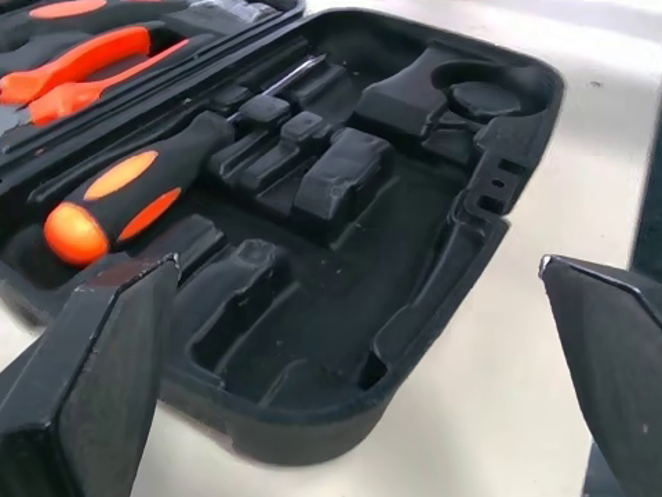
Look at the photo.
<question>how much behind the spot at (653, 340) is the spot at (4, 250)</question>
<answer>Around 0.097m, I think.</answer>
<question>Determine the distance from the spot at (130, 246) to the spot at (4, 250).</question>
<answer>It comes to 0.038m.</answer>
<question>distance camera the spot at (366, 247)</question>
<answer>The spot at (366, 247) sits about 0.200m away.</answer>
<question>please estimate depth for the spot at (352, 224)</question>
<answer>Looks like 0.207m.</answer>
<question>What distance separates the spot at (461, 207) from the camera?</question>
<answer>The spot at (461, 207) sits about 0.184m away.</answer>
